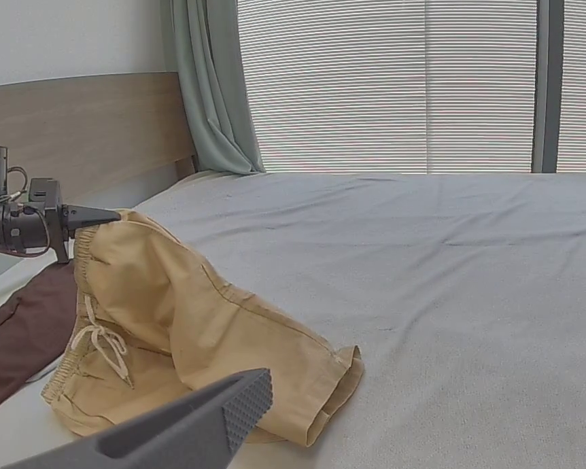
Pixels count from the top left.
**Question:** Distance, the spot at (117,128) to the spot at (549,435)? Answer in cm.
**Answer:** About 154.2 cm.

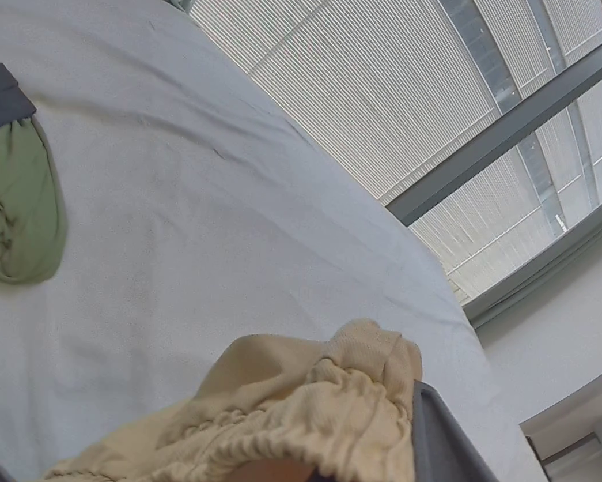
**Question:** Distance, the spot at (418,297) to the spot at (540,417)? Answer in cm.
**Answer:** About 148.3 cm.

